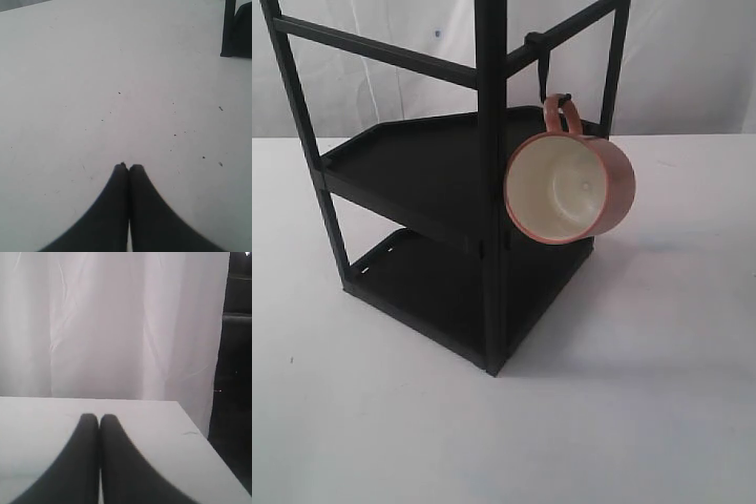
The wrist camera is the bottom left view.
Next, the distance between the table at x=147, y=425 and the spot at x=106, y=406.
11.8 cm
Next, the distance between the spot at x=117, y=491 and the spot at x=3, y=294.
78.5 cm
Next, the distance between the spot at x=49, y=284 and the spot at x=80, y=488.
76.5 cm
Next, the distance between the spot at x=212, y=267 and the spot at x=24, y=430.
59.8 cm
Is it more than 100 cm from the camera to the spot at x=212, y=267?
no
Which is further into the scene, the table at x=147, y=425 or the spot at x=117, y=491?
the table at x=147, y=425
